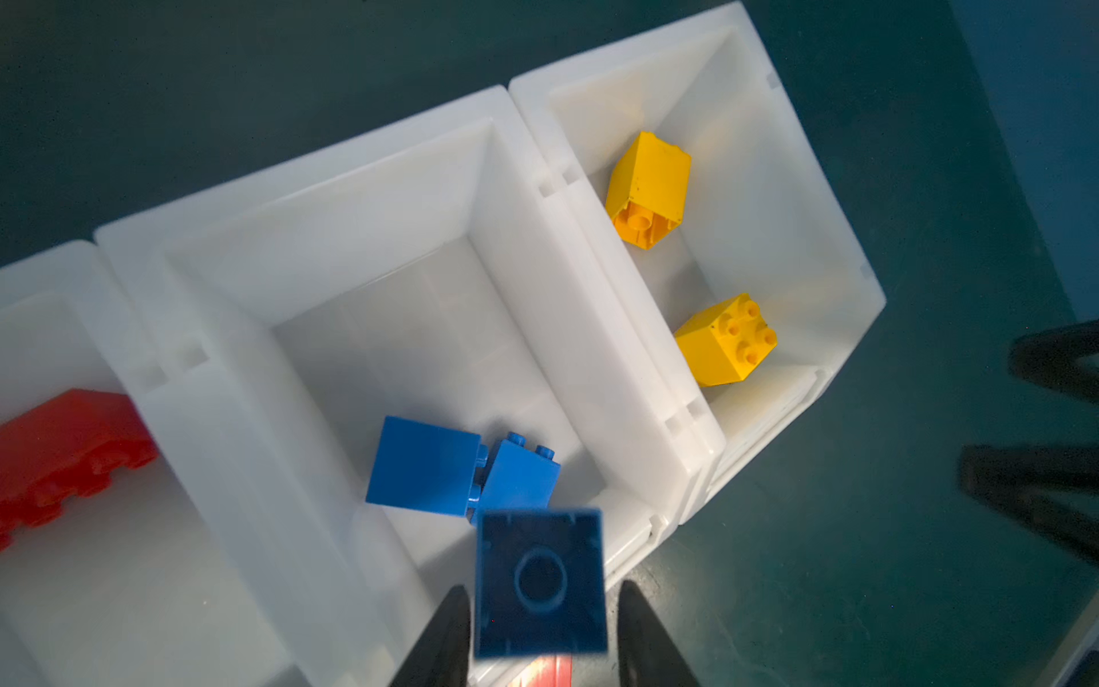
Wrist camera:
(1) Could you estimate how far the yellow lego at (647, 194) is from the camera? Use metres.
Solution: Roughly 0.193m.
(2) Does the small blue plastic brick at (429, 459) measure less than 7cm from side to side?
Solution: Yep.
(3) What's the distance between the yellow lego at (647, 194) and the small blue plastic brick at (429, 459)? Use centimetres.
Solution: Roughly 15.7cm.
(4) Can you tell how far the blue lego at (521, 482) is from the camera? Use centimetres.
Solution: Roughly 17.2cm.
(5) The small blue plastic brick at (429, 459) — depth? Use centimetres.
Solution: Roughly 15.1cm.
